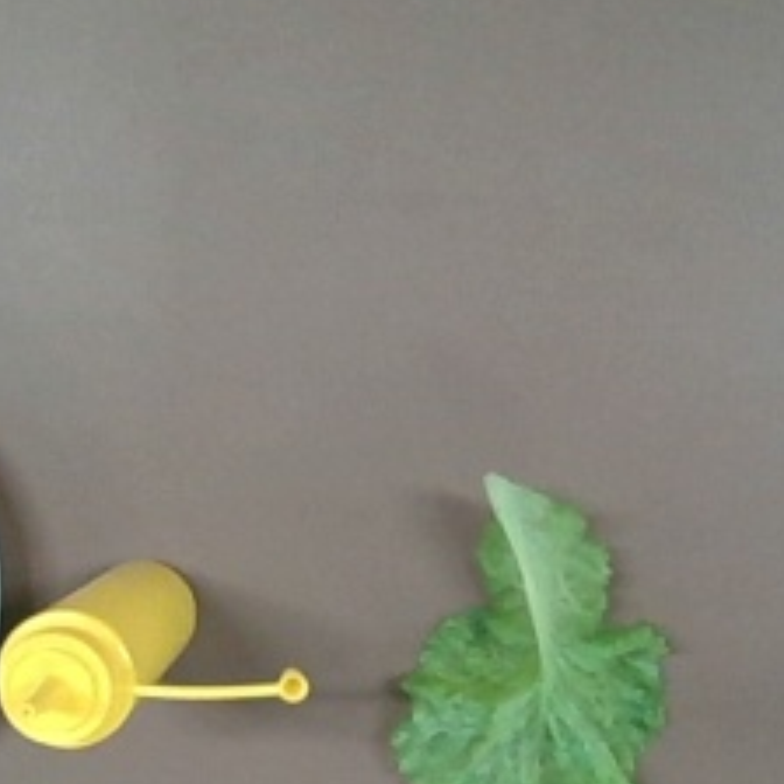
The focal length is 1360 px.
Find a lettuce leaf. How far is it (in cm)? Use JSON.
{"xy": [540, 701], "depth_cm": 57.6}
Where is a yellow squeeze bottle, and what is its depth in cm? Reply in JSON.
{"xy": [82, 663], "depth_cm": 44.6}
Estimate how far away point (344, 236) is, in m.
0.569
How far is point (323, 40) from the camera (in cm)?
55.8
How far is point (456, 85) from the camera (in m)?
0.559
